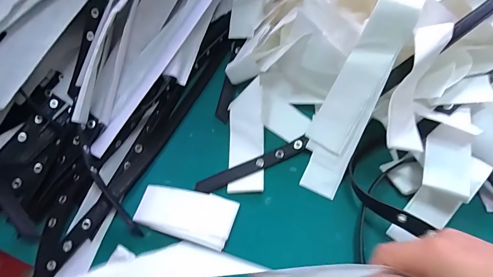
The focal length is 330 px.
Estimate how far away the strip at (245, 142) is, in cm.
43.8
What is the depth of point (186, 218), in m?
0.395
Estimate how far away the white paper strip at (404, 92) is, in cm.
37.7
